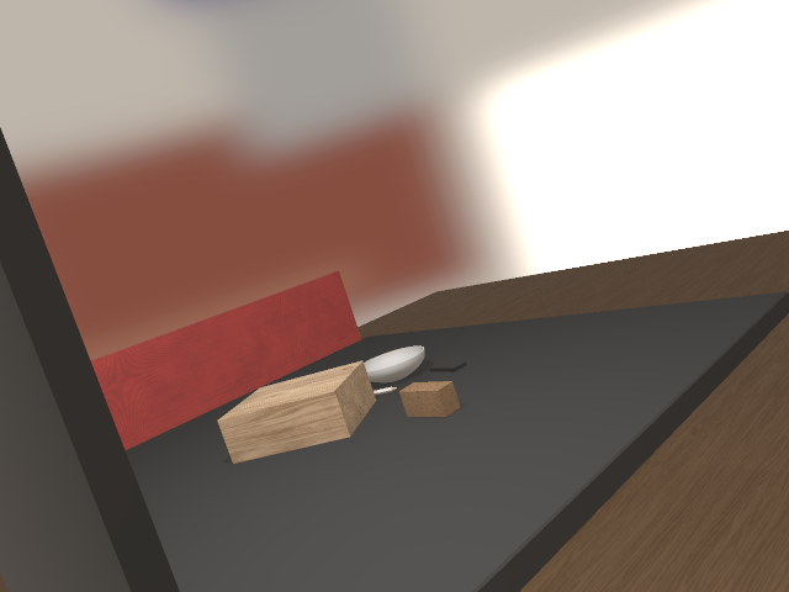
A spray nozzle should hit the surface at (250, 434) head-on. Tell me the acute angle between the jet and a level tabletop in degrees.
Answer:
0 deg
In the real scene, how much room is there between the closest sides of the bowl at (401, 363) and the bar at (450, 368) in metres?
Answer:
0.018 meters
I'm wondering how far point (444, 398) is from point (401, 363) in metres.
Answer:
0.240 meters
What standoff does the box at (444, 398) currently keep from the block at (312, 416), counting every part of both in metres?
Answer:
0.081 meters
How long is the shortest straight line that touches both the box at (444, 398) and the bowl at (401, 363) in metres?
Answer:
0.162 meters
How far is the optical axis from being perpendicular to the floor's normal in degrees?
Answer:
6 deg
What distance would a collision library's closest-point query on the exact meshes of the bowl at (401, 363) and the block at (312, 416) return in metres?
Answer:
0.050 meters
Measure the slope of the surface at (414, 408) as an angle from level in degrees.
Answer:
90 deg
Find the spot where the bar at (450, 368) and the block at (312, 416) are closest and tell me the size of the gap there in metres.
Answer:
0.124 meters
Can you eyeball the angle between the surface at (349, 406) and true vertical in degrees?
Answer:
0 deg
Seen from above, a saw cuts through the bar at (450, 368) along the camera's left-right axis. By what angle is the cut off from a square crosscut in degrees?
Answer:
35 deg
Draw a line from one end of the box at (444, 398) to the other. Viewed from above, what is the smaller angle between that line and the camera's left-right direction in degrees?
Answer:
45 deg
